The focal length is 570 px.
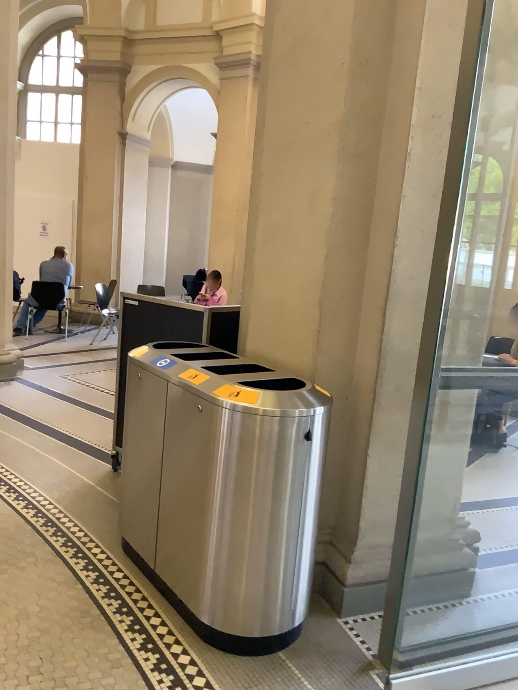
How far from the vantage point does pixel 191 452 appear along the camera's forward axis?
2.21 metres

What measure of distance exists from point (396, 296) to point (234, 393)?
2.66ft

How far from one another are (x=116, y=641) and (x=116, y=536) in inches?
30.4

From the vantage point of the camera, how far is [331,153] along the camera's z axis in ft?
7.95

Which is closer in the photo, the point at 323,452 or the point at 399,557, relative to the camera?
the point at 399,557

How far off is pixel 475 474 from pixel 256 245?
2613 mm

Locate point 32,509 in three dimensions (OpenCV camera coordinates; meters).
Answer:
(-1.25, 0.92, 3.15)

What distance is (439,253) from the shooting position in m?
1.93

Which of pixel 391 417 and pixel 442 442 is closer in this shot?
pixel 391 417

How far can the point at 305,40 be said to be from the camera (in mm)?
2529

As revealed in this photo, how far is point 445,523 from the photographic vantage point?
8.98 feet

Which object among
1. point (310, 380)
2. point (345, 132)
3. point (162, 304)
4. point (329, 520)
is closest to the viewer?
point (345, 132)

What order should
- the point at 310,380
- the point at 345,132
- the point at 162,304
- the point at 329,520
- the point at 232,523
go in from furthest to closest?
the point at 162,304 > the point at 329,520 > the point at 310,380 > the point at 345,132 > the point at 232,523

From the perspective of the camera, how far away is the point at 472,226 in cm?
249

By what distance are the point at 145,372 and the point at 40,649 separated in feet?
3.69

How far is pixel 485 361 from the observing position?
239cm

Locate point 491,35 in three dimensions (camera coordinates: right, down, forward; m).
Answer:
(0.91, -1.21, 2.25)

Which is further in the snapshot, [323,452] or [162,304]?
[162,304]

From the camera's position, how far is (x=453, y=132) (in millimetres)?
1839

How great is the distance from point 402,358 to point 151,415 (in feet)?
3.63

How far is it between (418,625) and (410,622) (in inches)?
1.3

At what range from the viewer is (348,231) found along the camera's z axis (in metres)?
2.47

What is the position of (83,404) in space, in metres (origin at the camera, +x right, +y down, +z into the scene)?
(-1.52, 0.53, 4.96)
